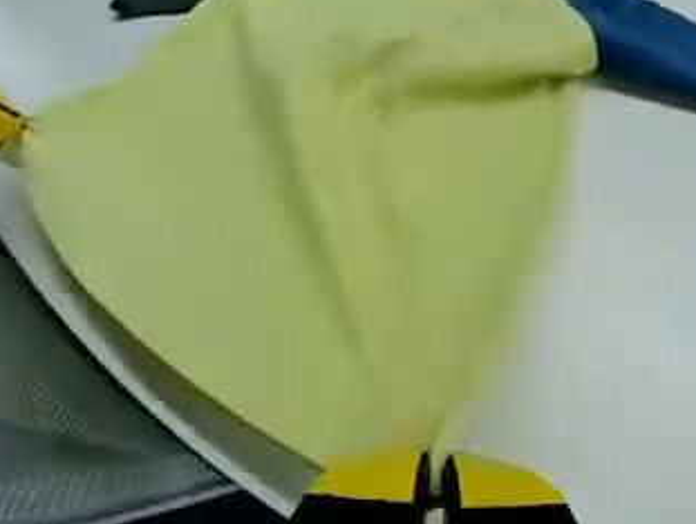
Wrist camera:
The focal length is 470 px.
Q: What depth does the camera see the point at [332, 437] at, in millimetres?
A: Roughly 160mm.
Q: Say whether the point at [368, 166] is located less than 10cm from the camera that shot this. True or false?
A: false
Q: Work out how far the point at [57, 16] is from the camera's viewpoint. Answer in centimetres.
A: It's roughly 53.0cm from the lens.
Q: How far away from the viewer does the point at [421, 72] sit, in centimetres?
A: I'd say 23.1cm.
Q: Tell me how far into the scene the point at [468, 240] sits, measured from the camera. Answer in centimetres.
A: Approximately 18.4cm.
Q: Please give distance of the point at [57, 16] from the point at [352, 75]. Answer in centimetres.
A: Just about 57.8cm.
